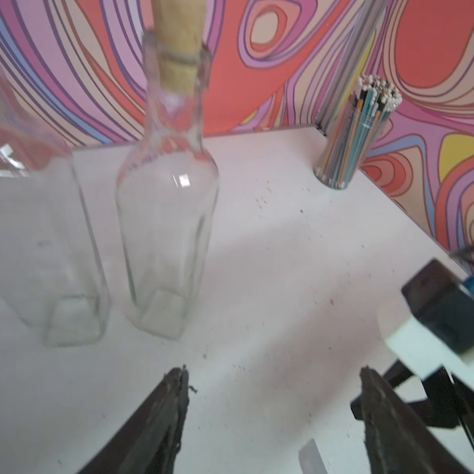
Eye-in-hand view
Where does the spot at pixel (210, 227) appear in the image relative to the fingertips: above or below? Above
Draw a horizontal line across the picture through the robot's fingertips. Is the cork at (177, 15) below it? No
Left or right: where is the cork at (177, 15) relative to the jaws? Left
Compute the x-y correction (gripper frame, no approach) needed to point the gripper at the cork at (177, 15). 0.037 m to the left and 0.112 m up
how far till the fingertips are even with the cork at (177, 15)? 0.067 m
